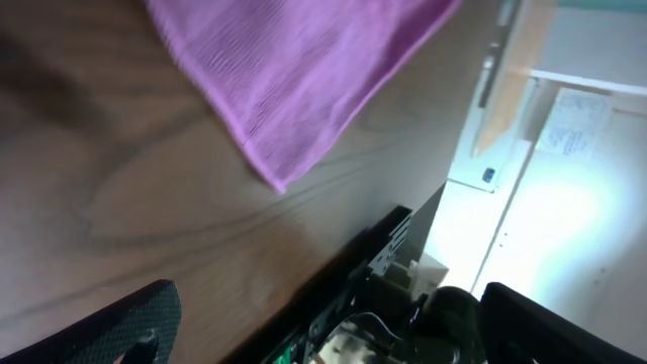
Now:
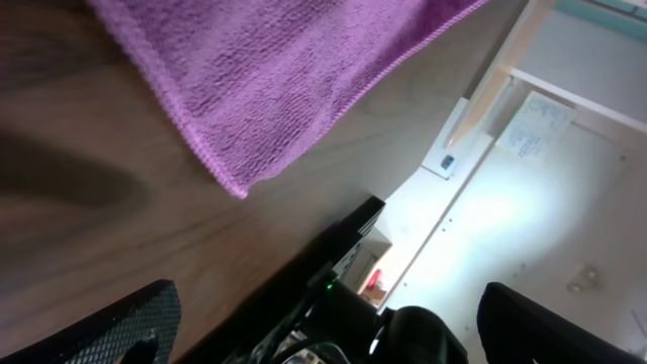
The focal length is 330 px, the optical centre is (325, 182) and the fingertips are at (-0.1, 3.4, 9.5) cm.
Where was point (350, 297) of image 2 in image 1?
[387, 287]
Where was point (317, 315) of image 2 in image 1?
[361, 303]
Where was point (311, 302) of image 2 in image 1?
[354, 292]
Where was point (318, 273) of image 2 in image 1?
[357, 268]
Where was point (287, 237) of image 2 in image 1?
[324, 235]
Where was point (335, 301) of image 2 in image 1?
[374, 292]
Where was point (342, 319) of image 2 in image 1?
[382, 305]
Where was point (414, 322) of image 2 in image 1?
[447, 295]
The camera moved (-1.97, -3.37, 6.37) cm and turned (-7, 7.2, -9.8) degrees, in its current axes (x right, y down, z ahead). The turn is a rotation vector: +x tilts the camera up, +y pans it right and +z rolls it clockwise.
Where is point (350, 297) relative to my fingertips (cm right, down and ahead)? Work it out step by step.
In image 1: (387, 287)
Lens distortion: small
Without the rotation = (387, 287) rotated by (7, -7.2, 9.8) degrees = (329, 248)
Parallax in y = 248 - 297 = -49 px
Pixels from centre = 248 - 182 = 66 px
Depth = (focal length * move down - pixels from centre * move ahead) / parallax = (330 * (-3.37) - 66 * 6.37) / (-49) = (-1112.1 - 420.42) / (-49) = -1532.52 / (-49) = 31.3 cm
Right of the camera = (x - centre x) * depth / focal length = (350 - 325) * 31.3 / 330 = 2.4 cm
Down from the camera = (y - centre y) * depth / focal length = (297 - 182) * 31.3 / 330 = 10.9 cm
Offset = (right, down, depth) - fingertips = (2.4, 10.9, 31.3) - (-0.1, 3.4, 9.5) = (2.5, 7.5, 21.8) cm
Would the fingertips close on that exact spot? no
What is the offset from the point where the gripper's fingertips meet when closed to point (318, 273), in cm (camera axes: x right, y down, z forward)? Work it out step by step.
In image 1: (357, 268)
Lens distortion: small
Without the rotation = (357, 268) rotated by (7, -7.2, 9.8) degrees = (304, 227)
Parallax in y = 227 - 273 = -46 px
Pixels from centre = 227 - 182 = 45 px
Depth = (focal length * move down - pixels from centre * move ahead) / parallax = (330 * (-3.37) - 45 * 6.37) / (-46) = (-1112.1 - 286.65) / (-46) = -1398.75 / (-46) = 30.4 cm
Right of the camera = (x - centre x) * depth / focal length = (318 - 325) * 30.4 / 330 = -0.6 cm
Down from the camera = (y - centre y) * depth / focal length = (273 - 182) * 30.4 / 330 = 8.4 cm
Offset = (right, down, depth) - fingertips = (-0.6, 8.4, 30.4) - (-0.1, 3.4, 9.5) = (-0.5, 5.0, 20.9) cm
Would the fingertips close on that exact spot? no
